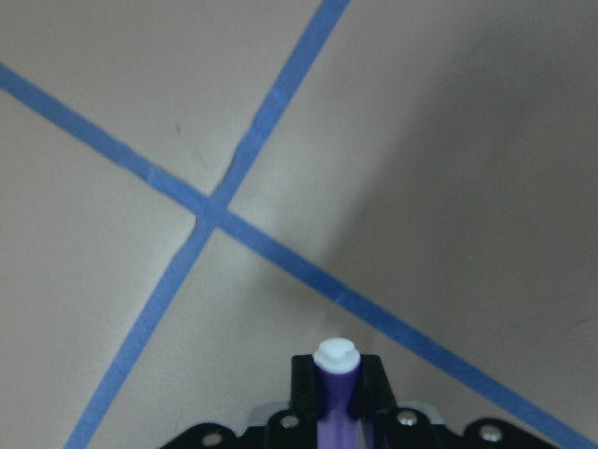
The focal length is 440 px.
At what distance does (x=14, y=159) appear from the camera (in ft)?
0.664

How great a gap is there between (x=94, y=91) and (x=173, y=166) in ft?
0.156

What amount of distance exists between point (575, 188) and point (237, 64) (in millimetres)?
158

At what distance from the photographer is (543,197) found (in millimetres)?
193

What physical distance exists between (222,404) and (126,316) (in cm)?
6.4

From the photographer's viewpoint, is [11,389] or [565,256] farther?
[11,389]

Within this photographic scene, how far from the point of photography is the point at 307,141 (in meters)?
0.195

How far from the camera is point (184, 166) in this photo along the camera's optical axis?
0.199 metres

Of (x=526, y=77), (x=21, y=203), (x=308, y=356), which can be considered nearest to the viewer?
(x=308, y=356)

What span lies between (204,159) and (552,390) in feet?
0.642

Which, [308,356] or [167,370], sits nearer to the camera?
[308,356]

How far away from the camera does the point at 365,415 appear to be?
142 mm

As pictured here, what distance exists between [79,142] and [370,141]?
131 mm

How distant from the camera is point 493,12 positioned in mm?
182

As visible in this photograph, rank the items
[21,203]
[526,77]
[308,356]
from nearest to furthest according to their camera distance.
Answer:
[308,356], [526,77], [21,203]

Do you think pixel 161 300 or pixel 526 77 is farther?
pixel 161 300

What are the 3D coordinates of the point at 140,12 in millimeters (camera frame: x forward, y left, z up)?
(189, 68, 91)

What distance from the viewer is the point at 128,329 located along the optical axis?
0.213 m

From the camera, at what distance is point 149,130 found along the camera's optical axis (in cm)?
19.7

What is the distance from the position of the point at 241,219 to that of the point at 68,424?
0.140 m

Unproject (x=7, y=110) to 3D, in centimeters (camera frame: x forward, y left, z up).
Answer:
(19.9, 13.2, 5.2)

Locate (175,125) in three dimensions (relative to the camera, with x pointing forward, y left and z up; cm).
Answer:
(19.6, 5.5, 4.4)

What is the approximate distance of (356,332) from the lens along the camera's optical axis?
207mm
